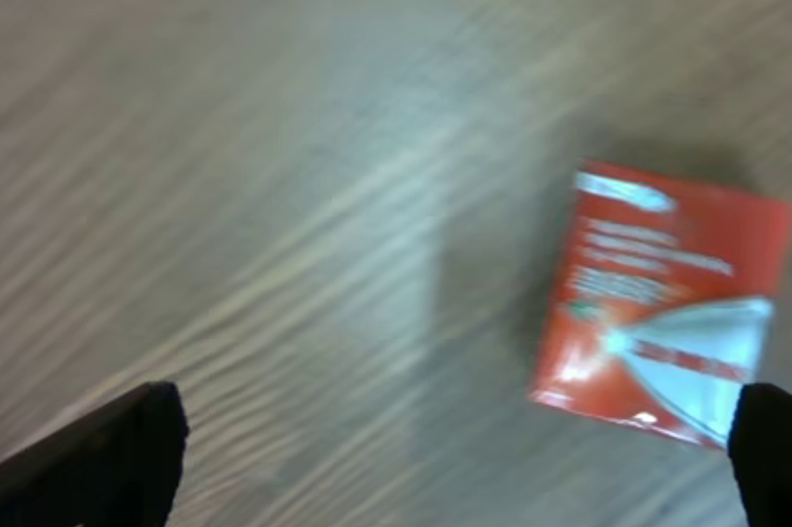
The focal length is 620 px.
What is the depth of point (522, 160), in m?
0.242
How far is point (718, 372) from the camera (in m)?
0.206
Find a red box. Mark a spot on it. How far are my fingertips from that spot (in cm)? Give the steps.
Where the fingertips would meet: at (447, 419), depth ~ 9.5 cm
Red box: at (660, 311), depth ~ 20.7 cm
Forward = object depth - fingertip depth = 20.7 - 9.5 = 11.2 cm
Right of the fingertips ~ 7.1 cm
Down from the fingertips ~ 0.5 cm
Total distance = sqrt(forward**2 + right**2 + down**2) = sqrt(11.2**2 + 7.1**2 + 0.5**2) = 13.3 cm
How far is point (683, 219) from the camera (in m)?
0.207
